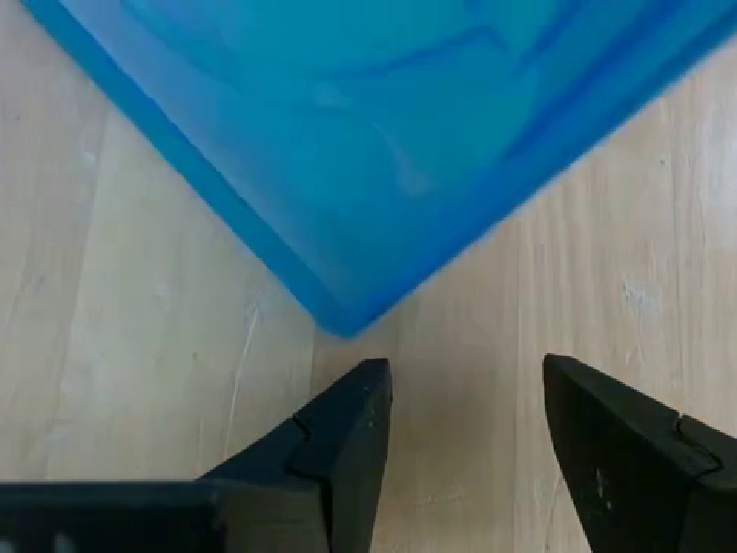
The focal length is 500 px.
pixel (562, 467) camera depth: 9.2 centimeters
viewer distance to pixel (653, 148): 11.0 centimeters
pixel (694, 209) camera depth: 10.8 centimeters
camera depth of pixel (556, 225): 10.5 centimeters
depth reading for pixel (416, 395): 9.7 centimeters
Euclidean distance pixel (562, 467) to pixel (515, 463): 0.9 centimeters
